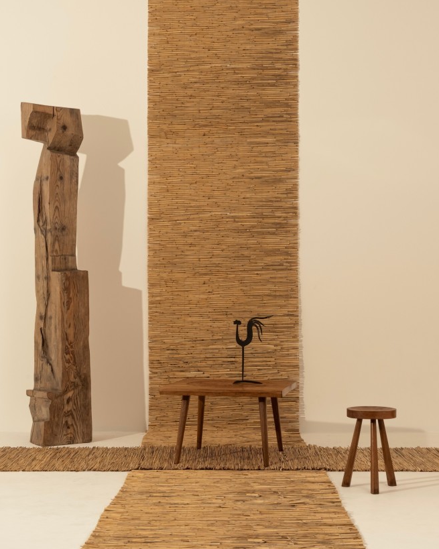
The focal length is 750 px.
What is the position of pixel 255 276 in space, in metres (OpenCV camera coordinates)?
(0.23, 0.01, 4.77)

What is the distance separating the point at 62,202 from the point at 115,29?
4.20ft

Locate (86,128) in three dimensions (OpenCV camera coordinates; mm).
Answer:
(-871, -955, 4918)

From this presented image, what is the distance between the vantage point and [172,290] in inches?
188

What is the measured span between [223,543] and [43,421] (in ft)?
6.77

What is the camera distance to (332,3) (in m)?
4.88

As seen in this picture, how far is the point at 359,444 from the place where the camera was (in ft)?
14.4

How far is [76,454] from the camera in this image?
4.10 m

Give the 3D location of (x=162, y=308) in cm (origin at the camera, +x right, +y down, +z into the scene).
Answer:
(-36, 21, 479)

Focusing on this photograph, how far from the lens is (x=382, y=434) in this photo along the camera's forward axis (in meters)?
3.34

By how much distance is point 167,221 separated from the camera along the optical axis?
4.81 m

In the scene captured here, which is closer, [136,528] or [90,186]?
[136,528]

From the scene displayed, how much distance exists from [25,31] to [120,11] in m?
0.64

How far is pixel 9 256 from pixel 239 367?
5.44 feet

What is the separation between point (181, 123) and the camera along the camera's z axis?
4.84 meters

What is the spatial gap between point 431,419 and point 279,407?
0.96 m

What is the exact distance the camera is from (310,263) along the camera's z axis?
15.8 ft

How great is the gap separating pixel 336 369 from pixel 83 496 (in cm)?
205

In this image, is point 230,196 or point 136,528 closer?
point 136,528

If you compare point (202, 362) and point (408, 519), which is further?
point (202, 362)

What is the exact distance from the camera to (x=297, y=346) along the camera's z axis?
4.75 meters
